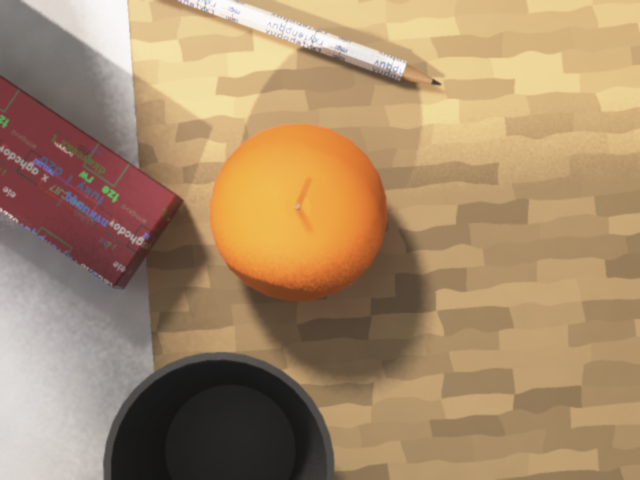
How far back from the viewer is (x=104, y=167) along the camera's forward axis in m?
0.679

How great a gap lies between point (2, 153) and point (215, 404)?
0.144 metres

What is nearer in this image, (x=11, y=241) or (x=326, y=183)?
(x=326, y=183)

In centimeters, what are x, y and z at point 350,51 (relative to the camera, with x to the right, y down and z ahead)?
(1.4, -8.4, 71.0)

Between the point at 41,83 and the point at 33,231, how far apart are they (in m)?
0.077

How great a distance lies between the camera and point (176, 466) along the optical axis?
70.5 centimetres

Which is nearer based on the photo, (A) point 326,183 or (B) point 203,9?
(A) point 326,183

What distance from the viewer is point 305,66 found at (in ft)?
2.356

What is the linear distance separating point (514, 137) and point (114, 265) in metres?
0.188

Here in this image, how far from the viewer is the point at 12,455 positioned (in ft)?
2.327

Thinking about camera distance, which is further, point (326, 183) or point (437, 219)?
point (437, 219)

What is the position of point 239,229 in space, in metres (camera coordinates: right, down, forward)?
(-0.033, -0.004, 0.653)

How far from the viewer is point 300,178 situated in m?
0.647

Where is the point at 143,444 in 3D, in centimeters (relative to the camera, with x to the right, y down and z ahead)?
(-7.4, 8.6, 66.9)

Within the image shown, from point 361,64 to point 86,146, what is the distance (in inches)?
5.05

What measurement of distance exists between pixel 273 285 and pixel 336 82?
0.110 metres

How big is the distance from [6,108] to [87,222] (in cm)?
6.0

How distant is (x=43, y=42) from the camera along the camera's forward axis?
718mm

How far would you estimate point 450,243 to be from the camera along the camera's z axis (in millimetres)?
714

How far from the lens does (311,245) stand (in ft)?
2.123

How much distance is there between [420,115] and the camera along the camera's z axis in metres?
0.717
